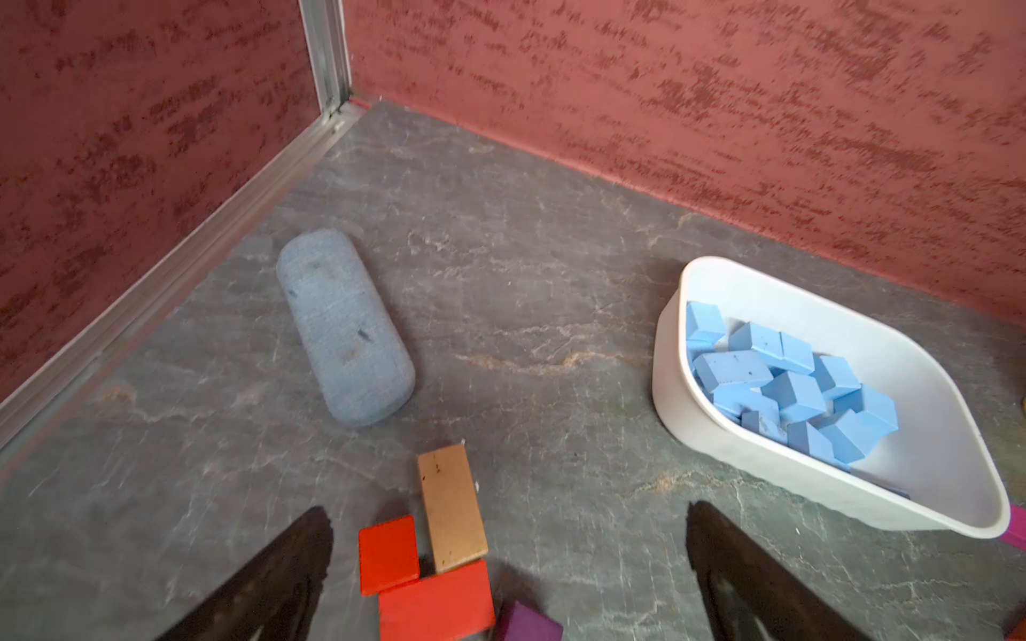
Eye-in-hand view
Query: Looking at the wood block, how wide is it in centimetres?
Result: About 3.0 cm, judging by the image.
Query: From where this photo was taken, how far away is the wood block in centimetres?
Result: 20.8 cm.
